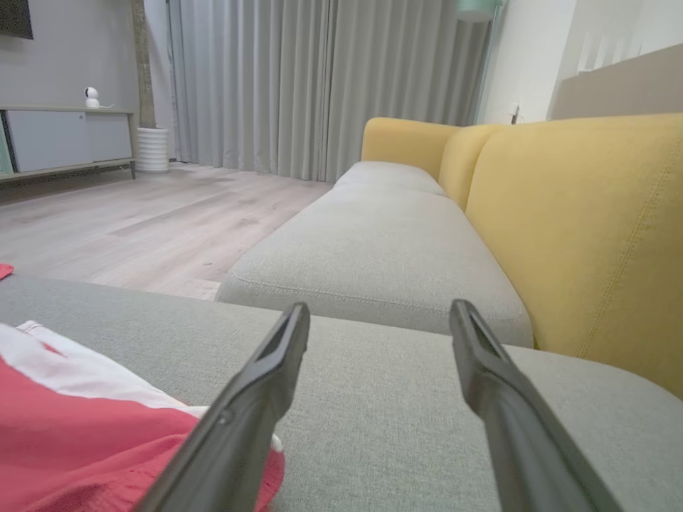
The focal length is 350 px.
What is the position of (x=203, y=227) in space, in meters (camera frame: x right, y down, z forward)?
(-0.720, -0.143, 1.933)

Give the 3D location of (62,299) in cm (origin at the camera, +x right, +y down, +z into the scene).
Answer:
(-31.5, 5.0, 41.5)

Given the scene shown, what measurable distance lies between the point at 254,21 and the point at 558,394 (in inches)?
157.41

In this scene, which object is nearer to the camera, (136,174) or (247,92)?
(136,174)

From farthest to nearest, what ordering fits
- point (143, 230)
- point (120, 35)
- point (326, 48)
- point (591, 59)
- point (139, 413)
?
point (326, 48) > point (120, 35) > point (143, 230) > point (591, 59) > point (139, 413)

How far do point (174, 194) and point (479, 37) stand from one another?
2901 mm

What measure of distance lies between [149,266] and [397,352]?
52.03 inches

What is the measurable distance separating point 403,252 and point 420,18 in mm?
3321

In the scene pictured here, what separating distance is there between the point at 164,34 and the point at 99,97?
44.09 inches

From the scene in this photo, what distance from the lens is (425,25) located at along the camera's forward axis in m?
3.203

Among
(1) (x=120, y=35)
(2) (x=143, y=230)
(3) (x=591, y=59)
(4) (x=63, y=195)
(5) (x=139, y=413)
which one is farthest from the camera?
(1) (x=120, y=35)

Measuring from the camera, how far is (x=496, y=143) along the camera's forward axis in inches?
48.73

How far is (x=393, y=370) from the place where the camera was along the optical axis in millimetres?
324

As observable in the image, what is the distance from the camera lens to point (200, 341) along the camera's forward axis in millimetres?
344

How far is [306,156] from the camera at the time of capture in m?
3.703

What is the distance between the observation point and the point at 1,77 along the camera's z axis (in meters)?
2.187

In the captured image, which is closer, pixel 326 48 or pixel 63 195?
pixel 63 195

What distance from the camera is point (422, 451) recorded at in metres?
0.235

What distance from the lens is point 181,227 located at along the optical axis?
189.5 cm

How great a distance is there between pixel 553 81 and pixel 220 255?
1678 millimetres

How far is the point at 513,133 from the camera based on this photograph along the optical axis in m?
1.119

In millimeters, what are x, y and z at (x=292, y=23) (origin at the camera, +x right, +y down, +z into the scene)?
(-435, -2114, 3374)

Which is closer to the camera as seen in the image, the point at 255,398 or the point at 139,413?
the point at 255,398
